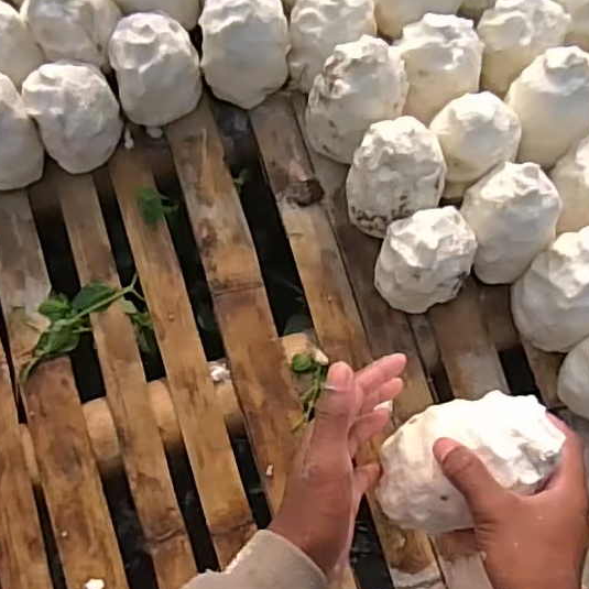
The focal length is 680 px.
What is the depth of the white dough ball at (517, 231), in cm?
60.6
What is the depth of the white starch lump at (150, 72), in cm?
65.6
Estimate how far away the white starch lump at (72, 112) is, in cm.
65.3
